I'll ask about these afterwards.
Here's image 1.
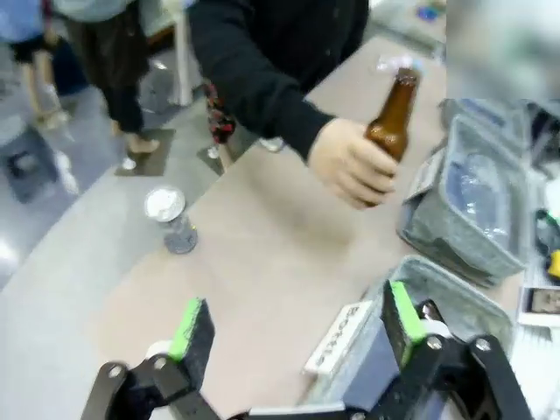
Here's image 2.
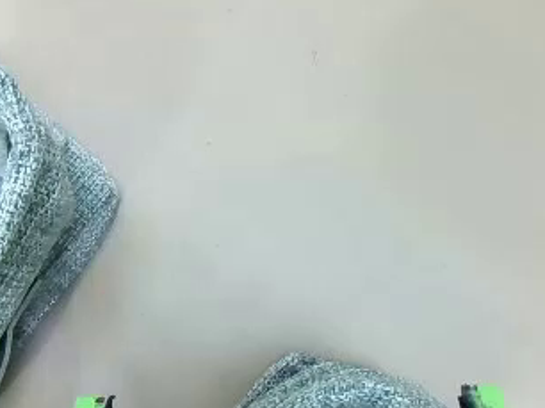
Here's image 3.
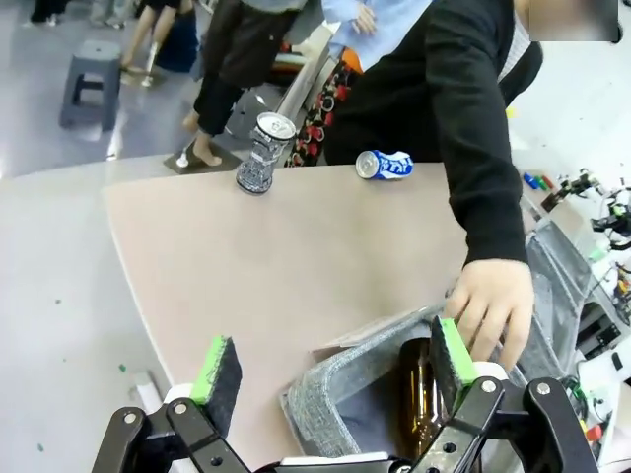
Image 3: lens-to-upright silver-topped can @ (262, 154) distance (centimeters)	45.8
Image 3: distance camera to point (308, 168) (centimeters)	61.1
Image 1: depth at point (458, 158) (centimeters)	61.6
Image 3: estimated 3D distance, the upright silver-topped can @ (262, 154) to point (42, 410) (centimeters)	105.4
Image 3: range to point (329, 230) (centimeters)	53.0
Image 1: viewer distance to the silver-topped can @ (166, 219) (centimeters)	37.1
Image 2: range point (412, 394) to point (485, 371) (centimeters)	10.9
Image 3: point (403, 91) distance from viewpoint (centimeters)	77.6
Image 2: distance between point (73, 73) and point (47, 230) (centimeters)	11.5
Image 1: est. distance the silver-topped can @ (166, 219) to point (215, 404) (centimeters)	24.5
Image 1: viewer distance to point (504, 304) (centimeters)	46.0
